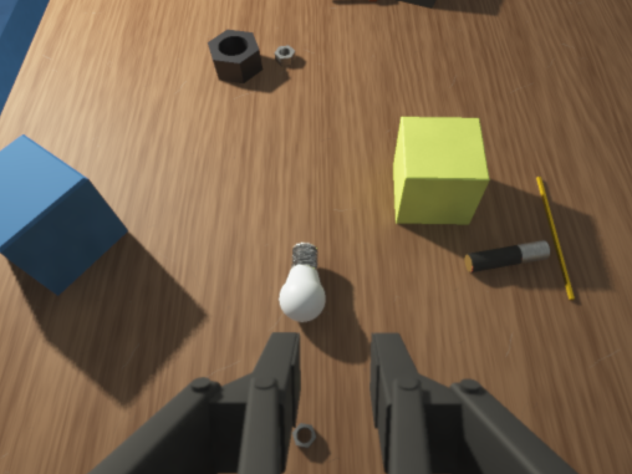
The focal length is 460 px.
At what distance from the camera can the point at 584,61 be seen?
327 mm

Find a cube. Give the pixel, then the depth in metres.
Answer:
[439, 171], 0.229 metres

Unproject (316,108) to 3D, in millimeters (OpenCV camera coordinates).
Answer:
(1, -86, 313)

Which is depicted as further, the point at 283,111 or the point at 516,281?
the point at 283,111

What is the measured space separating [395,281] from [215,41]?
0.210 m

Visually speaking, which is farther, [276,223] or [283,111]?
[283,111]

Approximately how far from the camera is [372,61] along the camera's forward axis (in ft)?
1.099

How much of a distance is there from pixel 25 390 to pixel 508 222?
0.268 m

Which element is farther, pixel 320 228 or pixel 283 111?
pixel 283 111

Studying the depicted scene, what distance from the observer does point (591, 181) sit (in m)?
0.273

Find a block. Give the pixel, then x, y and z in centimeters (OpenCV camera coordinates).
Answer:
(36,213), at (-12.8, -1.1, 21.6)

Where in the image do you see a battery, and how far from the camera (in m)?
[506, 256], 0.238 m

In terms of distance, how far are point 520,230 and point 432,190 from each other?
65mm

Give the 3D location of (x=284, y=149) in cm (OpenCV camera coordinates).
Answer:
(-2.0, -5.5, 29.6)

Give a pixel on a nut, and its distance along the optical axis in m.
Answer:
[296,432], 0.203 m

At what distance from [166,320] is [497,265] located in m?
0.177

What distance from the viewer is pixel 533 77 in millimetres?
321

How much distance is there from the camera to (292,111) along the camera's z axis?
1.026ft

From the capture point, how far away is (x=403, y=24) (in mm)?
355

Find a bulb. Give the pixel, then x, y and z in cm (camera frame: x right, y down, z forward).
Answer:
[302, 285], at (-0.6, 2.4, 22.1)

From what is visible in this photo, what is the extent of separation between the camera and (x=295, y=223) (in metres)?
0.267

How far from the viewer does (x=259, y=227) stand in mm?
267
